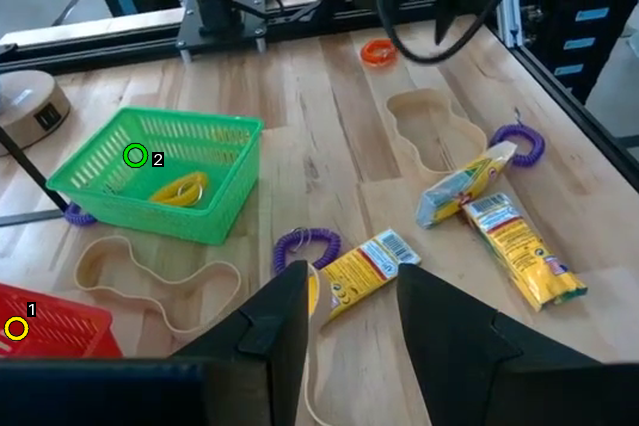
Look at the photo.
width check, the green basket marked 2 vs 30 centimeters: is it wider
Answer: No
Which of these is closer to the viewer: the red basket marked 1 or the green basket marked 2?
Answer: The red basket
